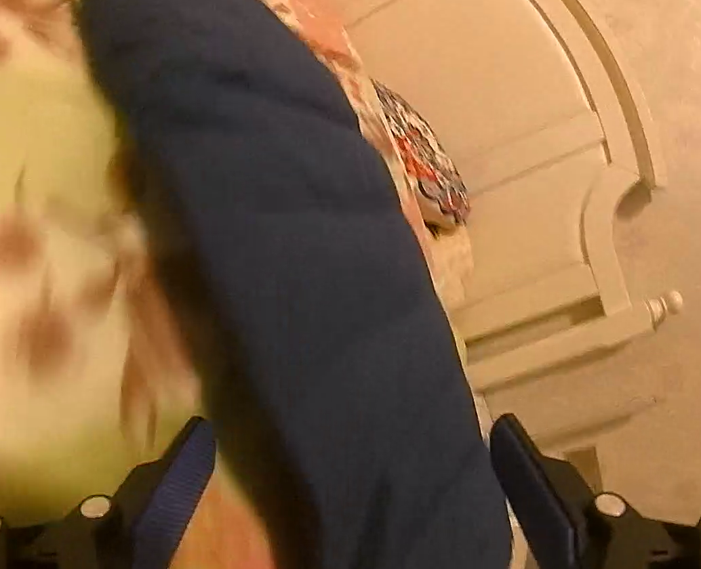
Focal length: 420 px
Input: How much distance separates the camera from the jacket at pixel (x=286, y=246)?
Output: About 5.1 inches
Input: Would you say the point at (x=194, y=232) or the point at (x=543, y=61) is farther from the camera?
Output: The point at (x=543, y=61)
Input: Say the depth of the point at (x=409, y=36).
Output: About 38.6 inches
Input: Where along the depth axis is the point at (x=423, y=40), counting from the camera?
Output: About 38.0 inches
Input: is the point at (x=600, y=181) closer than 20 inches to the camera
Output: No
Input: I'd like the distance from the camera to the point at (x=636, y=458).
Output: About 32.7 inches
